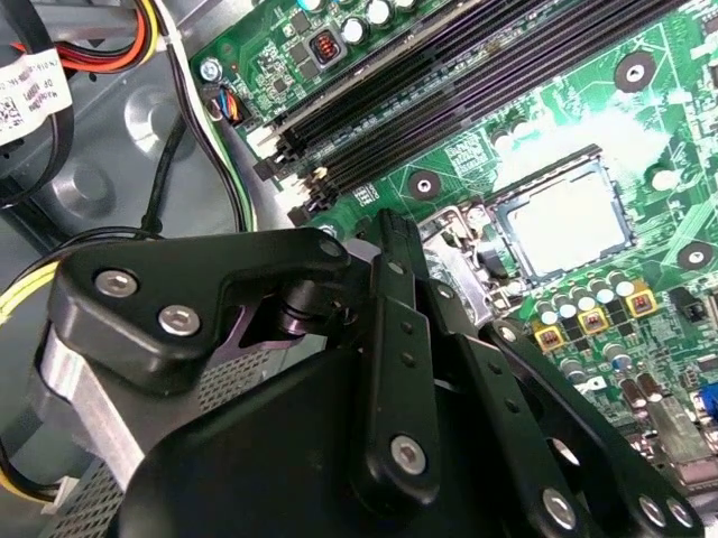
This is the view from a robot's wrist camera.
the surface at 430,24 distance to camera: 130 millimeters
distance camera to the surface at 378,397: 72 millimeters
the surface at 176,265 range from camera: 83 millimeters
the surface at 356,306 range from camera: 111 millimeters
the surface at 99,467 depth estimate: 157 millimeters
camera depth of the surface at 192,133: 177 millimeters
